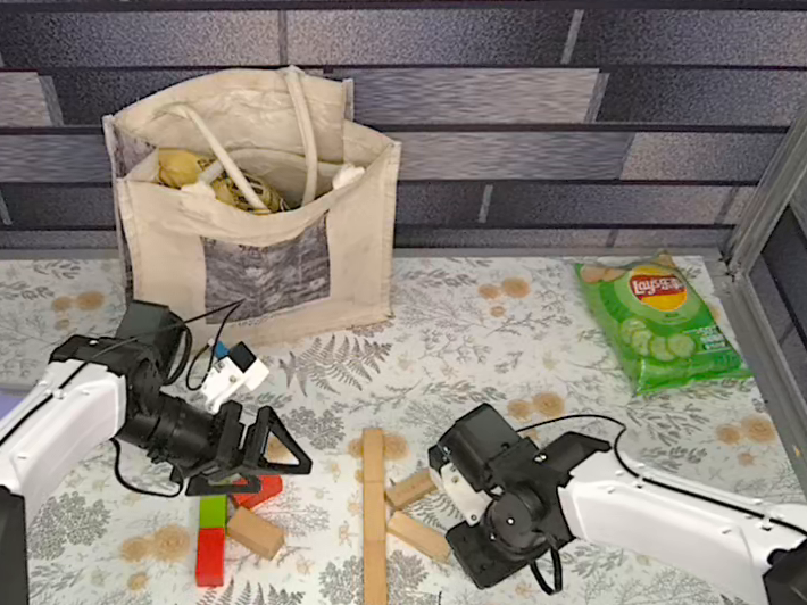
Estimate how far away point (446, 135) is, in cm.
112.0
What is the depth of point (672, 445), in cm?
102.9
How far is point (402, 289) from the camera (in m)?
1.196
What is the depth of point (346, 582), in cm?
91.6
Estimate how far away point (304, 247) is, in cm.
97.8
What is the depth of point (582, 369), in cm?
110.9
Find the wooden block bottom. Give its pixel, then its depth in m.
(373, 511), 0.966 m
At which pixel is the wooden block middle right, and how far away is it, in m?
(376, 554), 0.930 m
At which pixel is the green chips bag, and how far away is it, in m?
(651, 315), 1.079 m
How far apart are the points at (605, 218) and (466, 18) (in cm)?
41.0
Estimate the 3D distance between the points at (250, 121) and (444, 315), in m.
0.380
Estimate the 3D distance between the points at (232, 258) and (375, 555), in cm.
37.3
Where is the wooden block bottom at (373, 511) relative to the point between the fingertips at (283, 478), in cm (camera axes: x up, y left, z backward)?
-6.0, -10.2, -12.0
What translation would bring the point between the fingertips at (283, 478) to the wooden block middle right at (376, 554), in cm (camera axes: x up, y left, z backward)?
-10.1, -10.3, -8.4
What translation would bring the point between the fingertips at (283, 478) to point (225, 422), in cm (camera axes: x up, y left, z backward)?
6.5, 5.3, 6.9
